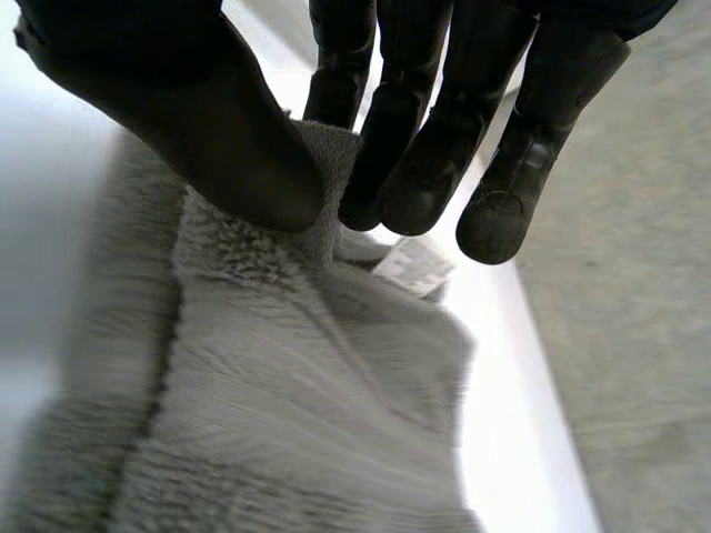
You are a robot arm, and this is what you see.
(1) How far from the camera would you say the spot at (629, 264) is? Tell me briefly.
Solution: The camera is 58.5 cm from the spot at (629, 264).
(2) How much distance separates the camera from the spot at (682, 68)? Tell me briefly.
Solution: 63.0 cm or so.
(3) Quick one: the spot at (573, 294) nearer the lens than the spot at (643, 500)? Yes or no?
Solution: no
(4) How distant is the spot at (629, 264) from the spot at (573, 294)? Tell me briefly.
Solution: About 8.0 cm apart.
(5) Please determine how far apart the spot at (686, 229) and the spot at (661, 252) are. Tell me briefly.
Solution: approx 4.1 cm
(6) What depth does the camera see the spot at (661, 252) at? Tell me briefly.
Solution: 56.6 cm.
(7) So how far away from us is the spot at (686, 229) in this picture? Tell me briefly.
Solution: Roughly 55.9 cm from the viewpoint.
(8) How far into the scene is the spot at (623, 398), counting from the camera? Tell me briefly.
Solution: 53.8 cm from the camera.
